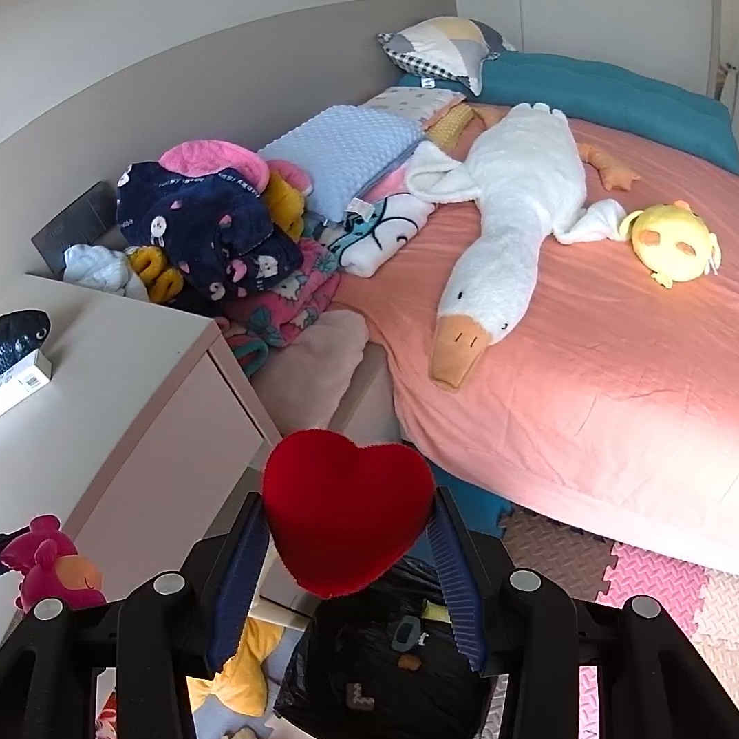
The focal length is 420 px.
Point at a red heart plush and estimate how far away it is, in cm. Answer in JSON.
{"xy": [346, 510], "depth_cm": 10.5}
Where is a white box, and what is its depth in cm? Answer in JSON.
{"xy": [29, 376], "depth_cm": 32.3}
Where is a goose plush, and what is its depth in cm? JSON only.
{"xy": [521, 171], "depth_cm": 68.2}
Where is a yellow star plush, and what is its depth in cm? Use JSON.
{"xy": [239, 687], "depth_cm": 73.5}
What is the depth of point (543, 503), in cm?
81.2
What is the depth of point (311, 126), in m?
0.845
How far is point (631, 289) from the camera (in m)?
0.645
